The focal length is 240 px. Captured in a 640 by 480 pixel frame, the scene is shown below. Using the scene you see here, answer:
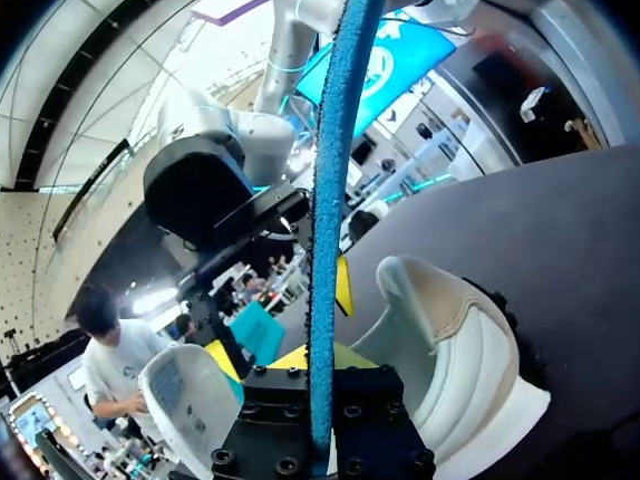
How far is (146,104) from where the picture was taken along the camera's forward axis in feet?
12.587

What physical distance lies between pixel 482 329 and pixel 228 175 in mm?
166

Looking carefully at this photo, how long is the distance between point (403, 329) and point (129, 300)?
692.2 cm

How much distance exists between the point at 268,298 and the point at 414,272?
2121 millimetres

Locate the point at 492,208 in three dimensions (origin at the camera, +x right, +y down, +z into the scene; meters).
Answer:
(0.260, -0.052, 0.287)

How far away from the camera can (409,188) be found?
14.855 feet

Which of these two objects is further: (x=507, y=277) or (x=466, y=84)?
(x=466, y=84)

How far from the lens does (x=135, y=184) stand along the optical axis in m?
4.225

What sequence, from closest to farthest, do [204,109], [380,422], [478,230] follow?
[380,422], [204,109], [478,230]

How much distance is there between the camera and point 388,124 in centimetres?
385.3

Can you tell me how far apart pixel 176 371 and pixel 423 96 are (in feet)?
12.006

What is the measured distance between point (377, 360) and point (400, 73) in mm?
1647

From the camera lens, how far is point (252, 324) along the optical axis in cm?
58.3

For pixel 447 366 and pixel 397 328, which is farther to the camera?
pixel 397 328

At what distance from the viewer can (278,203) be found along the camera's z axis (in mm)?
169

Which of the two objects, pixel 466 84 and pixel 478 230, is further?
pixel 466 84

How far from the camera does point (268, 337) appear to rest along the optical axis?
0.588 m

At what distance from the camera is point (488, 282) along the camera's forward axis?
0.620 ft

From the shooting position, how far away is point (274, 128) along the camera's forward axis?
0.306m

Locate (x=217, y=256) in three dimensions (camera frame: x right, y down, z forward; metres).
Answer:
(-0.080, 0.012, 0.173)

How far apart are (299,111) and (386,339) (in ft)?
2.133

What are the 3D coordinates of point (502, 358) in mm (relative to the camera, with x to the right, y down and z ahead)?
(75, 48, 66)

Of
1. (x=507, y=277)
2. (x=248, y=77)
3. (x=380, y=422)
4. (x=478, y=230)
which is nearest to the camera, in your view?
(x=380, y=422)
